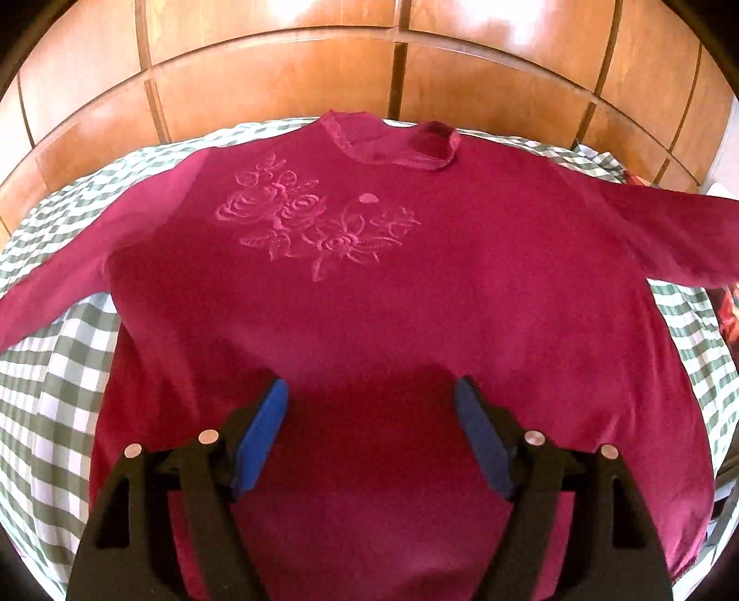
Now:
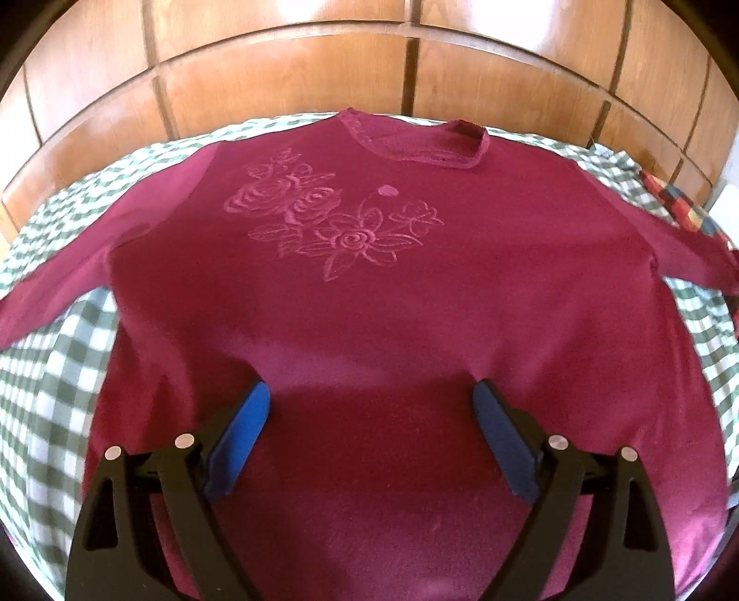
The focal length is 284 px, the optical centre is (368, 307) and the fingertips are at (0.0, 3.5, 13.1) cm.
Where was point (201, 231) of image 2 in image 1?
[194, 237]
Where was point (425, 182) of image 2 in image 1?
[403, 185]
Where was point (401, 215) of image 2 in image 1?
[381, 219]
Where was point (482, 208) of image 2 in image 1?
[458, 210]
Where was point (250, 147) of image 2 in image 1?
[238, 154]
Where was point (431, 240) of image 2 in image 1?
[410, 241]
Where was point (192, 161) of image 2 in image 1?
[183, 167]
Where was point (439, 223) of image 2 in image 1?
[416, 225]
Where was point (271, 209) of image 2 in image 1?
[260, 216]
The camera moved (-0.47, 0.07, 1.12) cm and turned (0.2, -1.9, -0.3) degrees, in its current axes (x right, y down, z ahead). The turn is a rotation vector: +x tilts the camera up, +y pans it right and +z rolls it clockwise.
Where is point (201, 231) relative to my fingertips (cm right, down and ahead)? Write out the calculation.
Same point in image 1: (194, 237)
Lens distortion: too large to triangulate
Estimated depth ≈ 14.5 cm
Right of the camera ≈ -10.0 cm
Down from the camera ≈ -4.5 cm
From the fingertips = (right, down, depth) − fingertips = (-10.0, -4.5, 14.5) − (0.0, 3.5, 13.1) = (-10.0, -8.0, 1.4) cm
If I closed now, would that point be between the fingertips? no
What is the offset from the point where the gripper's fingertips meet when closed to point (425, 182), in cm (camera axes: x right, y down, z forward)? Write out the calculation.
Same point in image 1: (403, 185)
Lens distortion: too large to triangulate
Estimated depth ≈ 17.1 cm
Right of the camera ≈ 3.7 cm
Down from the camera ≈ -8.2 cm
From the fingertips = (right, down, depth) − fingertips = (3.7, -8.2, 17.1) − (0.0, 3.5, 13.1) = (3.7, -11.7, 4.0) cm
If I closed now, would that point be between the fingertips? no
